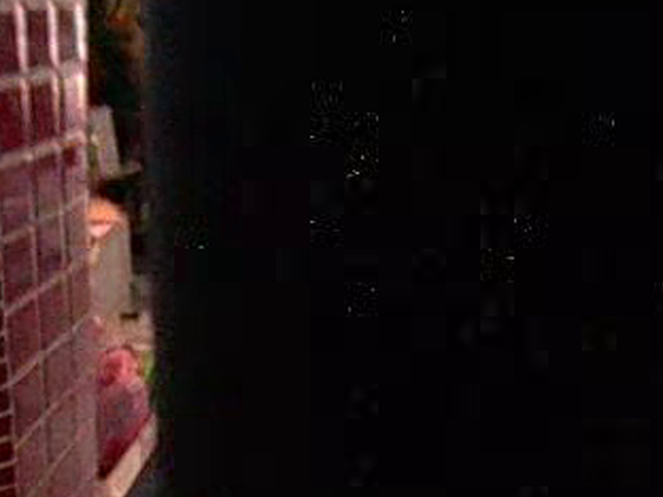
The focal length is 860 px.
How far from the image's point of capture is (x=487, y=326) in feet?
0.202

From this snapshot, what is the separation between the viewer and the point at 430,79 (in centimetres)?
6.0

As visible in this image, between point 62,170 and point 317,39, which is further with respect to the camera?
point 62,170

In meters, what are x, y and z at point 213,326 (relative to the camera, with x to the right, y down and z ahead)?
(-0.008, 0.006, 0.061)

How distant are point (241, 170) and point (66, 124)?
1.754 feet

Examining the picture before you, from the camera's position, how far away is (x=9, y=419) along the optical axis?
1.701 feet

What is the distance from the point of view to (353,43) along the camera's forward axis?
0.060 meters

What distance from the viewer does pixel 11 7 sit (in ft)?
1.540

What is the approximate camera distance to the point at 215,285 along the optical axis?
60 millimetres

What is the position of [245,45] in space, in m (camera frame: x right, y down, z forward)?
(-0.006, -0.014, 0.060)

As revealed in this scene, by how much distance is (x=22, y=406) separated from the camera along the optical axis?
53.0cm

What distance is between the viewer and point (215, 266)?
0.198 ft

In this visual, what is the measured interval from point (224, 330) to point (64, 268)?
0.548m

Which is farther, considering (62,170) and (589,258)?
(62,170)

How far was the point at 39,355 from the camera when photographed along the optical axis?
551 millimetres

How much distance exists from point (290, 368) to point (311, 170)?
1.4cm

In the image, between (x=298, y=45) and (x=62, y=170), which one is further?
(x=62, y=170)

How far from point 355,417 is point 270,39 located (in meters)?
0.027

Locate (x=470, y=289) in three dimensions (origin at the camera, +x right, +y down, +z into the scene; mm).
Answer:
(9, 3, 61)

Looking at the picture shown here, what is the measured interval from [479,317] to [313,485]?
0.017 metres
